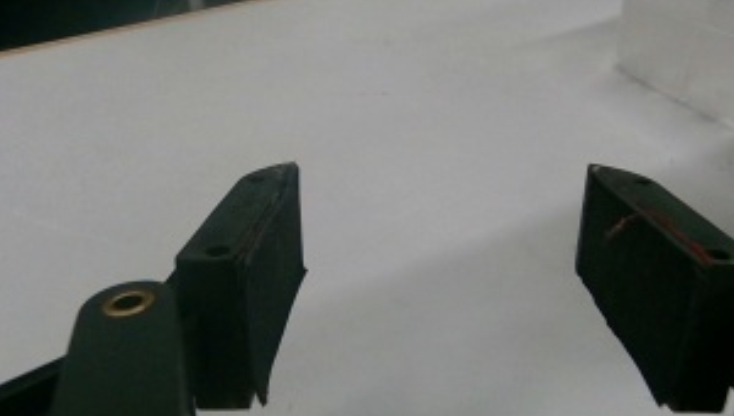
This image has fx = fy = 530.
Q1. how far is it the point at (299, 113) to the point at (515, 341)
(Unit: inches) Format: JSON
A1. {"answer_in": 7.2}

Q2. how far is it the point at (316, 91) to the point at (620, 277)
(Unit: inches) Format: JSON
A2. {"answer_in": 10.5}

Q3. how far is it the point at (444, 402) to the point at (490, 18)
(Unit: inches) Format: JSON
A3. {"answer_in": 12.3}

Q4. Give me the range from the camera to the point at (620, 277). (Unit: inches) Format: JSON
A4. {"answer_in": 3.5}

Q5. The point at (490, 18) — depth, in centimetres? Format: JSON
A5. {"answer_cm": 40.1}

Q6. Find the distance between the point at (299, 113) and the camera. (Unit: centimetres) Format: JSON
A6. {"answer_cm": 31.3}

